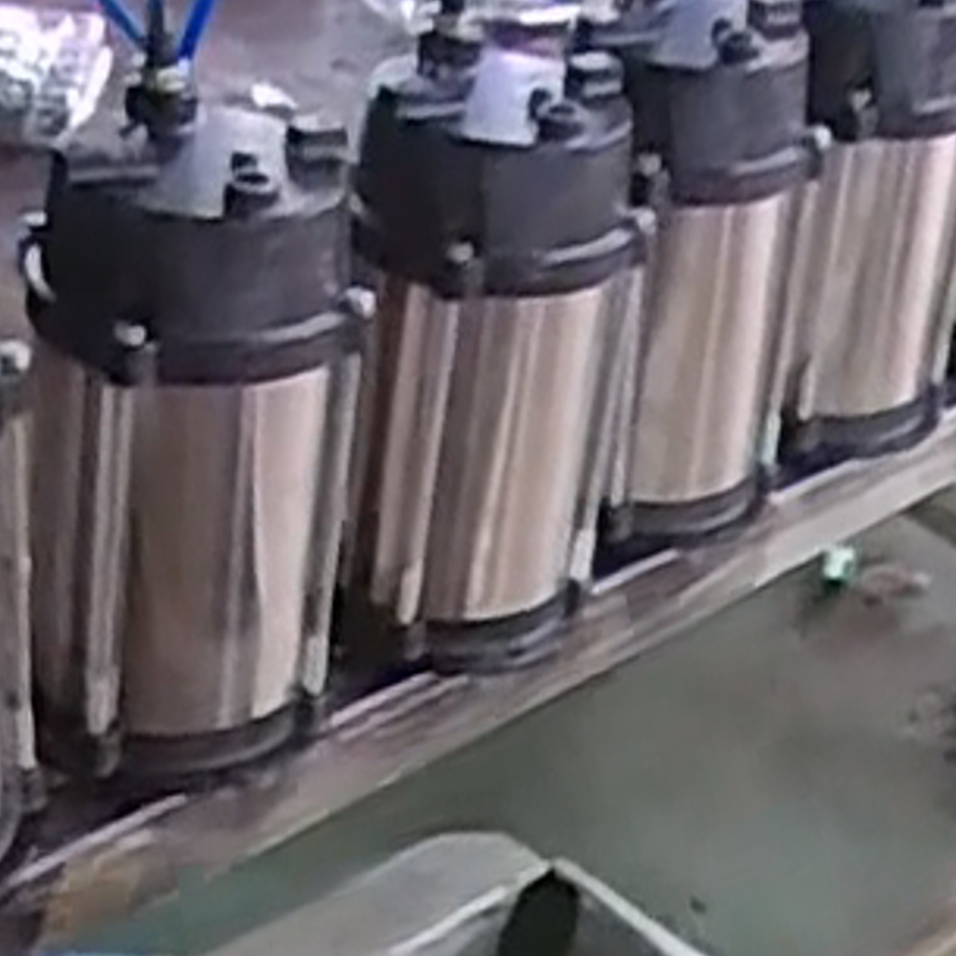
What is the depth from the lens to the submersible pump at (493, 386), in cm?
94.0
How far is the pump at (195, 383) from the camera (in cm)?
85.0
